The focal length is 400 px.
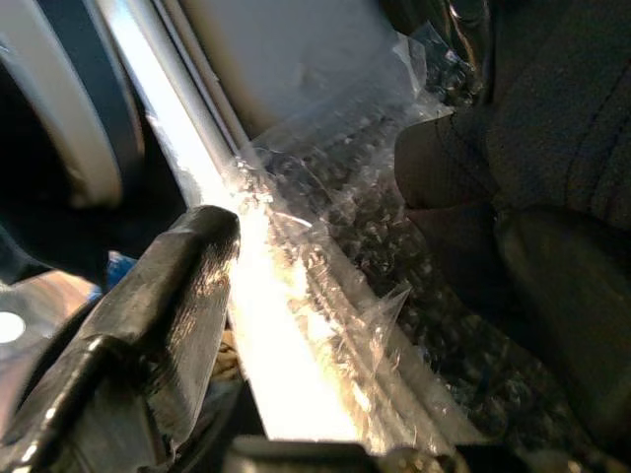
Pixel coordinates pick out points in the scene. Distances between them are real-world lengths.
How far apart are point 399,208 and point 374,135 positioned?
0.033 meters

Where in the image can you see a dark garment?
(552, 109)

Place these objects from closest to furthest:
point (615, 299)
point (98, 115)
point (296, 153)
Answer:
point (615, 299) → point (296, 153) → point (98, 115)

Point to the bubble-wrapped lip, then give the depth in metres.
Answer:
(325, 297), 0.122 metres

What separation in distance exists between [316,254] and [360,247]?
0.58 inches

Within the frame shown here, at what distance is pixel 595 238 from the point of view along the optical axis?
74 millimetres

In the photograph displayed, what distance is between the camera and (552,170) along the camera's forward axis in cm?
8.7

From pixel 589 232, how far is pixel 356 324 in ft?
0.207

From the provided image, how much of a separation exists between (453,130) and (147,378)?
0.320 feet

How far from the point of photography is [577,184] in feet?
0.274

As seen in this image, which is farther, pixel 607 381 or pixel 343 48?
pixel 343 48

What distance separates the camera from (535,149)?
89mm

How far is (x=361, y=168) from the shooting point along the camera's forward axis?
14.6 cm

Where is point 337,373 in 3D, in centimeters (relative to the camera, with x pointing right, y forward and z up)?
(0.6, 11.0, -3.9)

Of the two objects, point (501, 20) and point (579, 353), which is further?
point (501, 20)

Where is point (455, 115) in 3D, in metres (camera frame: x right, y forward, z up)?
(0.041, 0.117, 0.034)

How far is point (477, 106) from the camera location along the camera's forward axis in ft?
0.362

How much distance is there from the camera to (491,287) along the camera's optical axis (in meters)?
0.108

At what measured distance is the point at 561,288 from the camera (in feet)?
0.258
